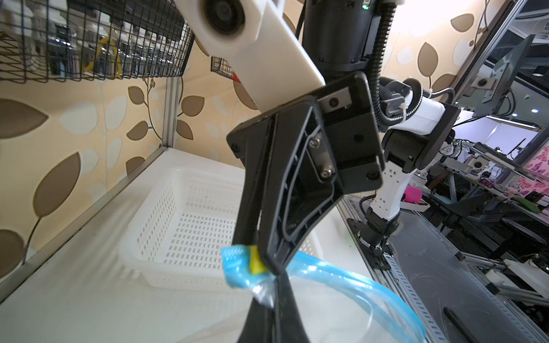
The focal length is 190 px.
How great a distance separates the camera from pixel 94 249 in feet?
1.168

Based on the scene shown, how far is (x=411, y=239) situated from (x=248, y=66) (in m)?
0.931

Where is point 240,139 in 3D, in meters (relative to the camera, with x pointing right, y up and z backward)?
(-0.025, 0.022, -0.141)

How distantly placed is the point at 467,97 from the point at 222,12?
1.058m

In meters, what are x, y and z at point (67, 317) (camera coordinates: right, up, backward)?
(-0.297, -0.196, -0.273)

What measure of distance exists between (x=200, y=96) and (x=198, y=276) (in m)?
0.628

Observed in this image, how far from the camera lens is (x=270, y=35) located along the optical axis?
0.105m

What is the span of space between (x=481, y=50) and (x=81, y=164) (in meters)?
1.226

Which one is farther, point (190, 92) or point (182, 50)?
point (190, 92)

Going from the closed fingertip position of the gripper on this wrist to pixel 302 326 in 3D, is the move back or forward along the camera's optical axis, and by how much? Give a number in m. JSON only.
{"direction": "back", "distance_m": 0.031}

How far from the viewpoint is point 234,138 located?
0.144m

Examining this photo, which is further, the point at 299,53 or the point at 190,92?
the point at 190,92

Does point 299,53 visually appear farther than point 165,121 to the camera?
No

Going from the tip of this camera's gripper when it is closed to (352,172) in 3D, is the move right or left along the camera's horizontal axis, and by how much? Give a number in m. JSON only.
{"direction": "right", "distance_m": 0.053}

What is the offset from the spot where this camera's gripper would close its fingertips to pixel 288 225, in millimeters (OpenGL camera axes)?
(8, 26, 0)

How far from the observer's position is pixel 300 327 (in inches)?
2.44

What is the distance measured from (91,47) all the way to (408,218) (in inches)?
45.42

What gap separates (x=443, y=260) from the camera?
730 mm

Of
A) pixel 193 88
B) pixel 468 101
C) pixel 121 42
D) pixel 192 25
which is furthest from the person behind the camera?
pixel 468 101

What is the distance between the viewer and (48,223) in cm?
34.6

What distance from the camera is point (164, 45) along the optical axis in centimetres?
26.1

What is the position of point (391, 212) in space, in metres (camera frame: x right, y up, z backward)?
(0.334, -0.109, -0.543)

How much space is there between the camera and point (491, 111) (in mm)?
686

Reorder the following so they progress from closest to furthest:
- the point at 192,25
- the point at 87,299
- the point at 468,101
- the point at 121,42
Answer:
the point at 192,25 → the point at 121,42 → the point at 87,299 → the point at 468,101

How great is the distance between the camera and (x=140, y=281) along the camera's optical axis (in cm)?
33.9

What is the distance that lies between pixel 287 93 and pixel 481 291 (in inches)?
38.02

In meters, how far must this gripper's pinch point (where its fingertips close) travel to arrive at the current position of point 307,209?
0.039
